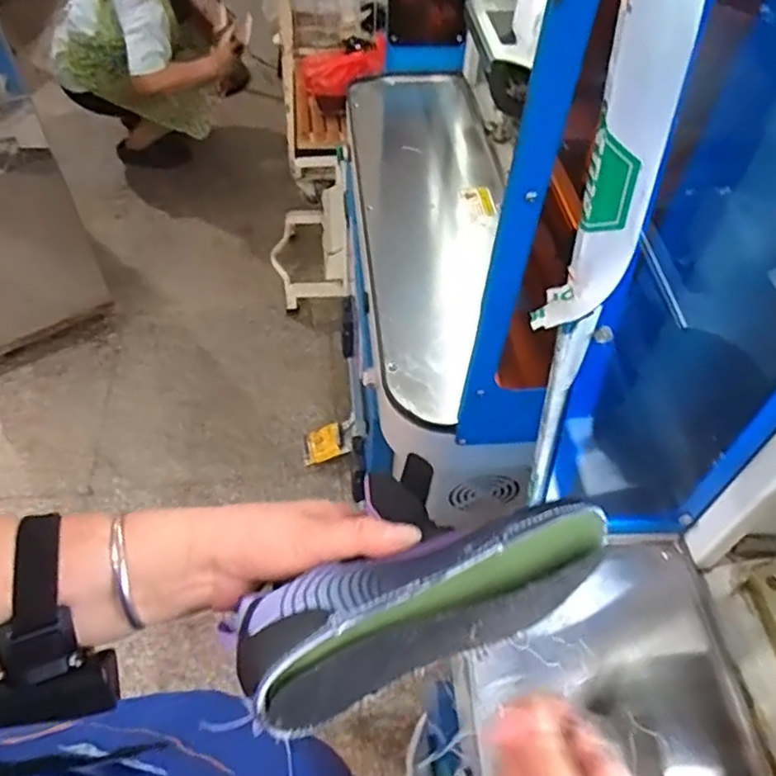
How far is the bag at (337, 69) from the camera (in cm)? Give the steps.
Endpoints: (301, 80), (385, 56)
Actual span ≈ 21.2 cm
Span in pixels = sqrt((385 - 301)^2 + (80 - 56)^2) = 87 px
Focal length ≈ 630 px
Depth = focal length * actual span / span in pixels = 630 * 21.2 / 87 = 153.5 cm
